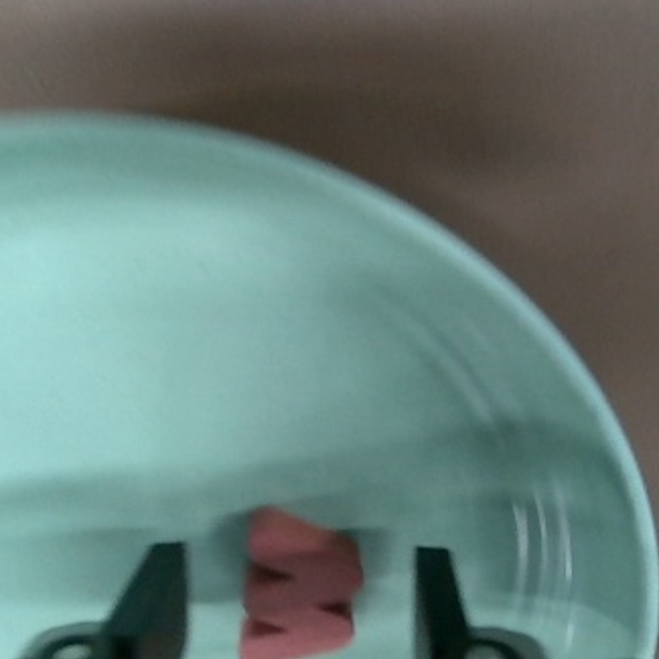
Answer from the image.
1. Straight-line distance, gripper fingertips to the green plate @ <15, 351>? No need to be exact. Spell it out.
seventy-six millimetres
